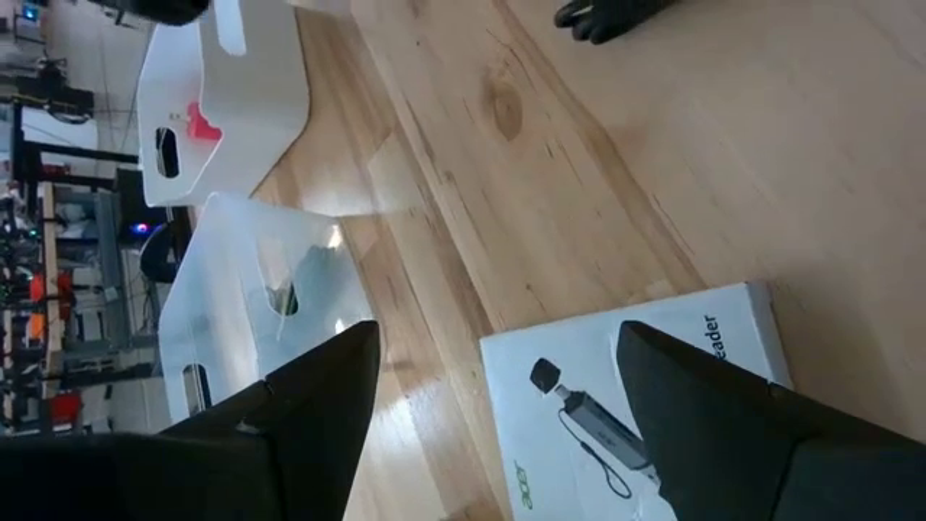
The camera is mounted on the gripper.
In the end effector's own frame, reaching the card near (591, 372) takes a move of 0.037 meters right, 0.044 meters down and 0.057 meters forward.
